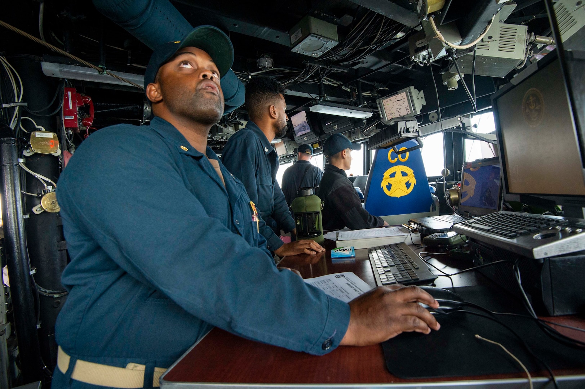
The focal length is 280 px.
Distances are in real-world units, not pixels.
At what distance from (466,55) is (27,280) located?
318cm

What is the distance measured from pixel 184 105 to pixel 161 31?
1029 mm

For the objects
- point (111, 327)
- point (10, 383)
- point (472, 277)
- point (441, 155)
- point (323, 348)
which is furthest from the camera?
point (441, 155)

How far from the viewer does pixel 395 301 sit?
0.54 meters

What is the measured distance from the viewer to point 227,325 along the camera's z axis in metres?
0.50

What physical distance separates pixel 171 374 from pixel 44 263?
232cm

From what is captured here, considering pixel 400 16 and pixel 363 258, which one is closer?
pixel 363 258

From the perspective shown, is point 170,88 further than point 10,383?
No

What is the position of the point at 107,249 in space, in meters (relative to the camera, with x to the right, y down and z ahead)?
(-0.36, 0.11, 0.55)

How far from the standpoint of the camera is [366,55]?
111 inches

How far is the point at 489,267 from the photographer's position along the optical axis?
82 centimetres

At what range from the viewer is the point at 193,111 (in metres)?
1.10

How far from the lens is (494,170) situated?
1.50 meters

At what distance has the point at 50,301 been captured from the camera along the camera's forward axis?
2088 millimetres

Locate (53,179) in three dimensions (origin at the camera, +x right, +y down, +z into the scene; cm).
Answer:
(-184, -12, 216)

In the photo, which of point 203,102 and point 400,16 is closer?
point 203,102

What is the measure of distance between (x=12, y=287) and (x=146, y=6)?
2.05m

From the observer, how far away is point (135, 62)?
8.57 ft

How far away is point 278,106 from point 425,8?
4.29 ft

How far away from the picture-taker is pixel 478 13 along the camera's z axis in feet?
3.93

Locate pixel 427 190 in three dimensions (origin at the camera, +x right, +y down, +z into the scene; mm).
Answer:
(1174, -33, 2436)

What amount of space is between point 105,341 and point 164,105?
858mm

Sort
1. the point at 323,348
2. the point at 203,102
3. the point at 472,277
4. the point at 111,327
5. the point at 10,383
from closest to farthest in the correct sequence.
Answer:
the point at 323,348 < the point at 111,327 < the point at 472,277 < the point at 203,102 < the point at 10,383
